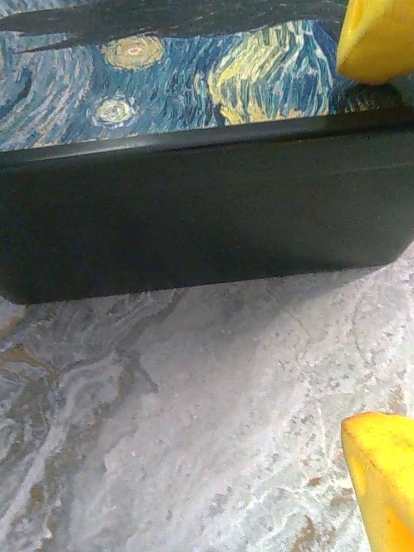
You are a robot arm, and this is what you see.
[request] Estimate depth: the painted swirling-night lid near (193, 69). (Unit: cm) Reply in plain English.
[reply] The distance from the camera to the painted swirling-night lid near (193, 69) is 9.5 cm.
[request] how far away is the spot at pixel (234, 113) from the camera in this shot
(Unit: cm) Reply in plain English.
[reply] The distance between the camera and the spot at pixel (234, 113) comes out to 8.7 cm.
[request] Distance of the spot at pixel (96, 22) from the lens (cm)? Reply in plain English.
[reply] Looking through the camera, the spot at pixel (96, 22) is about 10.6 cm away.
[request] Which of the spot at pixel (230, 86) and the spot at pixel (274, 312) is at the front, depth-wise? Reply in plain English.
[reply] In this photo, of the spot at pixel (230, 86) and the spot at pixel (274, 312), the one closer to the camera is the spot at pixel (230, 86).
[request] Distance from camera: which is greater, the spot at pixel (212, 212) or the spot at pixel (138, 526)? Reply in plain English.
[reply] Depth comparison of the spot at pixel (212, 212) and the spot at pixel (138, 526): the farther is the spot at pixel (138, 526).
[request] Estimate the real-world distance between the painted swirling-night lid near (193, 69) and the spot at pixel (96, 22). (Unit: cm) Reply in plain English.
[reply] Straight-line distance, the painted swirling-night lid near (193, 69) to the spot at pixel (96, 22): 3.6 cm.
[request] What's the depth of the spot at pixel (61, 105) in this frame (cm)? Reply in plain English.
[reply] The spot at pixel (61, 105) sits 9.3 cm from the camera.
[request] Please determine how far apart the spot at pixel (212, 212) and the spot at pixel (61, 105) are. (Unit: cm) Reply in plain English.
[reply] The spot at pixel (61, 105) lies at a distance from the spot at pixel (212, 212) of about 4.6 cm.
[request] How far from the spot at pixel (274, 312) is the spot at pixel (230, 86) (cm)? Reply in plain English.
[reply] The distance of the spot at pixel (230, 86) from the spot at pixel (274, 312) is about 9.2 cm.
